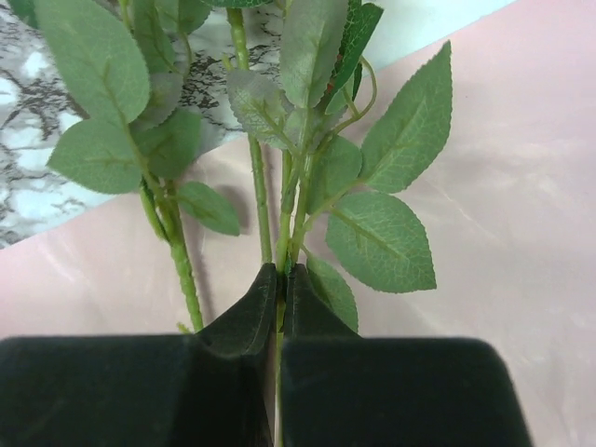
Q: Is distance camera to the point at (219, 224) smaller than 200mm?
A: Yes.
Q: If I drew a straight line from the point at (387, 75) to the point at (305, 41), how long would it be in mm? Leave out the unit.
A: 62
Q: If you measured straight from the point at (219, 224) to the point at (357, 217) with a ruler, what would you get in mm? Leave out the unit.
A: 63
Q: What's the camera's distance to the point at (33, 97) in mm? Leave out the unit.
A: 192
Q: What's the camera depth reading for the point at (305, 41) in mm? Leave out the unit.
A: 112
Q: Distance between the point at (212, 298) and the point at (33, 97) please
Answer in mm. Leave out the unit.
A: 144
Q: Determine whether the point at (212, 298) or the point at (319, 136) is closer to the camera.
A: point at (319, 136)
